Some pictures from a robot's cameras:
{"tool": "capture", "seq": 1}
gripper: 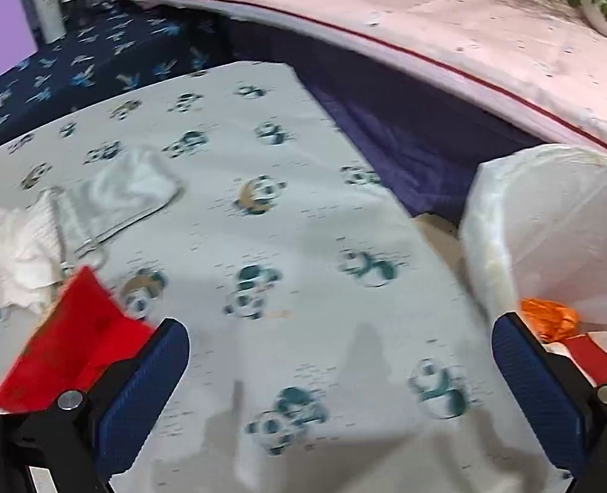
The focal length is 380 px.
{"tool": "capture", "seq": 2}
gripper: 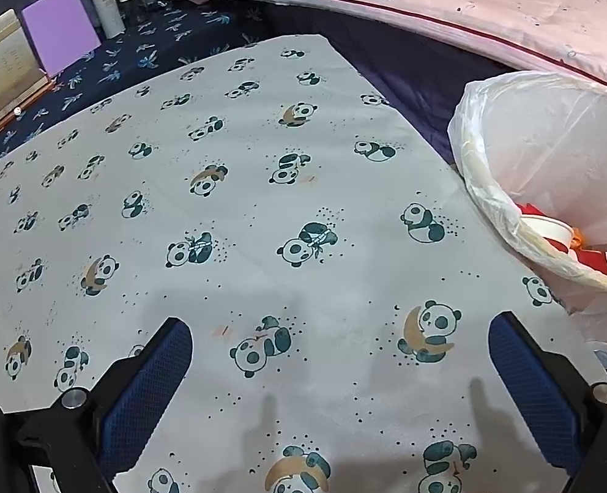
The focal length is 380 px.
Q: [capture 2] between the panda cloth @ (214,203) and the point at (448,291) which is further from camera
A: the panda cloth @ (214,203)
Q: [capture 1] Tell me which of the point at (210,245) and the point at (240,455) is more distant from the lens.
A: the point at (210,245)
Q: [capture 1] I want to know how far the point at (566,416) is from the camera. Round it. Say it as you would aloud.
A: six centimetres
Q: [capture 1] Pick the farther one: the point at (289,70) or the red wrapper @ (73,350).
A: the point at (289,70)
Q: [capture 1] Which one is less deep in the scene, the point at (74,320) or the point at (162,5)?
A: the point at (74,320)
